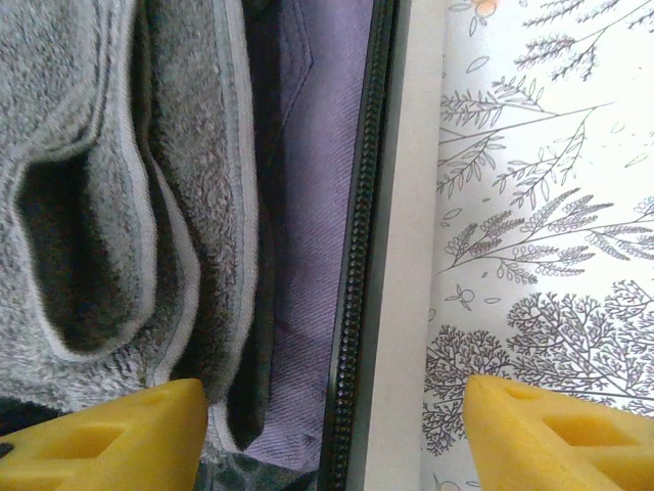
Prompt: how far the purple garment at (312, 257) from pixel (202, 57)
In millimetres, please. Number only.
Response: 68

Prompt: how far pixel (533, 192) from pixel (198, 385)
In millimetres, please. Number only.
Response: 159

Prompt: how far pixel (286, 342) from pixel (467, 216)
In millimetres, please. Number only.
Response: 109

Prompt: how far pixel (361, 372) from pixel (433, 303)
In millimetres, please. Number only.
Response: 110

Prompt: Which is the closer of the two, pixel (286, 342) or pixel (361, 372)?
Response: pixel (361, 372)

Prompt: Is the purple garment at (312, 257) at a shallower depth than pixel (198, 385)? Yes or no?
Response: no

Prompt: What's the distance to pixel (202, 57) from the camera position, in millimetres? Number only.
Response: 115

